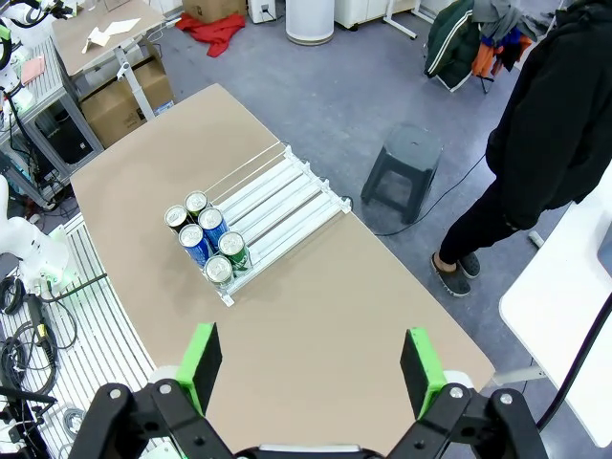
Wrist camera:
Q1. Is the spot at pixel [333, 118] less than 160 cm away from where the picture was taken?
A1. No.

Q2. When you look at this picture and think about how far things are from the camera, which would you say is nearer, the spot at pixel [286, 382] or the spot at pixel [76, 361]?
A2. The spot at pixel [286, 382].

Q3. distance from the spot at pixel [342, 16] to the spot at pixel [188, 244]? In cm, please.
A3. About 266.0 cm.

Q4. Ranking the spot at pixel [188, 244] and the spot at pixel [342, 16] by distance from the camera, which comes out farther?
A4. The spot at pixel [342, 16].

Q5. depth from camera for the spot at pixel [251, 221]
In cm, please.
A5. About 83.5 cm.

